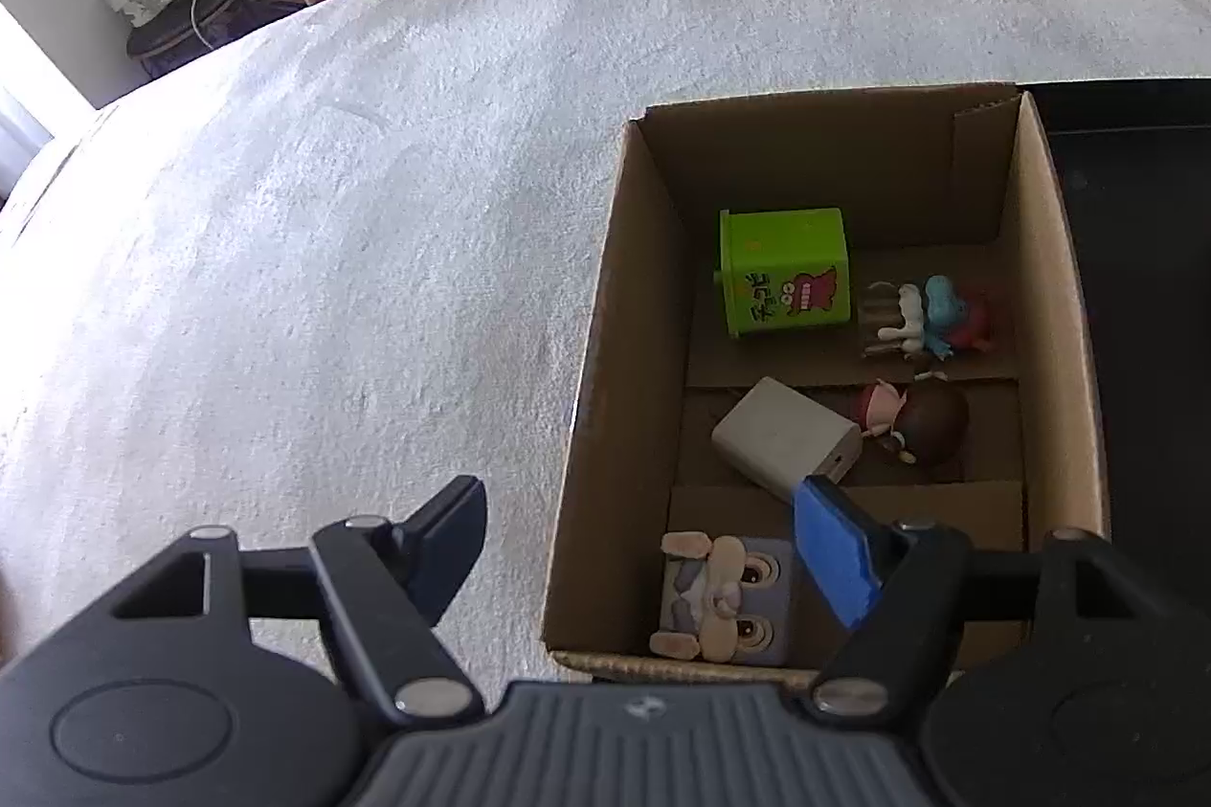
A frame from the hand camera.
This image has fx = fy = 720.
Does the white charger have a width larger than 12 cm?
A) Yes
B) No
B
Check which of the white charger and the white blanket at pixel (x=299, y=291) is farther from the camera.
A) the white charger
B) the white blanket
B
